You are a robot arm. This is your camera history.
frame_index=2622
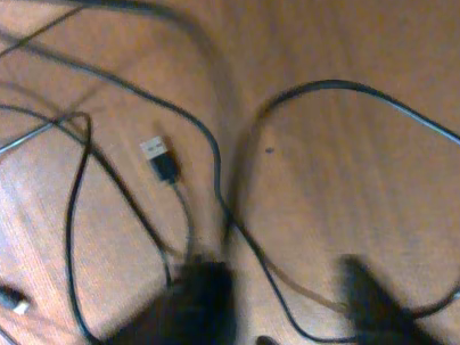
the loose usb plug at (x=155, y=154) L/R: Left.
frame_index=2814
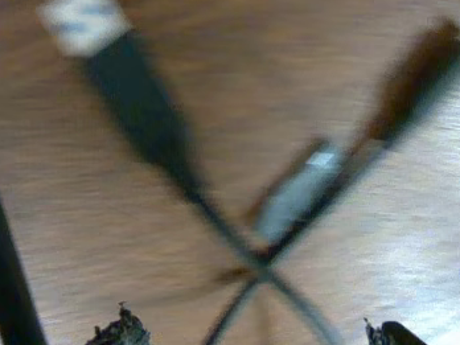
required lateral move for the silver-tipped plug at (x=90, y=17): Left.
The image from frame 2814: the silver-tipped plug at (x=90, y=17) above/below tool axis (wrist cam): 6.5 centimetres up.
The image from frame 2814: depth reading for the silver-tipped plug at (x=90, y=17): 9.6 centimetres.
